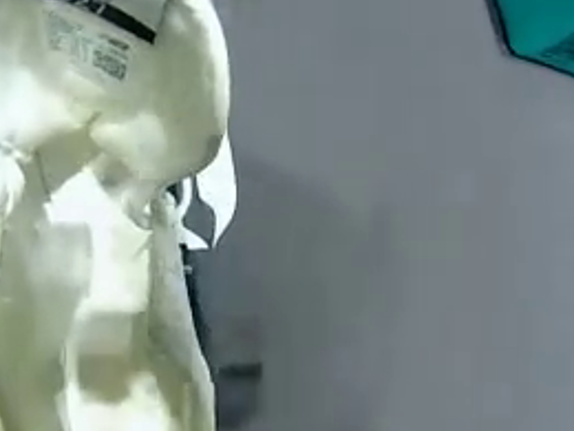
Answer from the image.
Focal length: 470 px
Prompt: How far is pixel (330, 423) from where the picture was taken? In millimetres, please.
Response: ~234 millimeters

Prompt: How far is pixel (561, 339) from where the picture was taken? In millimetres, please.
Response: ~289 millimeters

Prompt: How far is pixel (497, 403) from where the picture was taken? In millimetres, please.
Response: ~267 millimeters

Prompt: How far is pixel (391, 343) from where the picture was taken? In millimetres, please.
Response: ~250 millimeters

